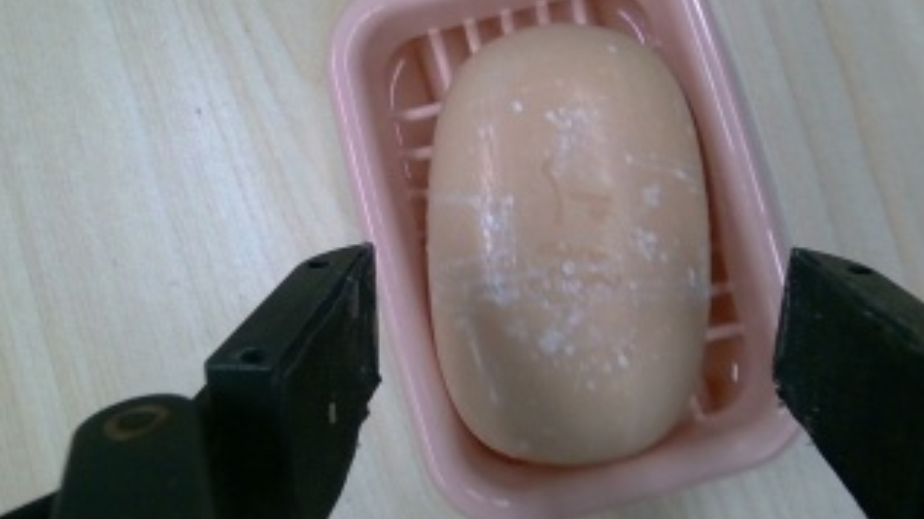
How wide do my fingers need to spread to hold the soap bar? Around 5.4cm
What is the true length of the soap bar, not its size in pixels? Around 8.7cm
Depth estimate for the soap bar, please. Around 11.9cm
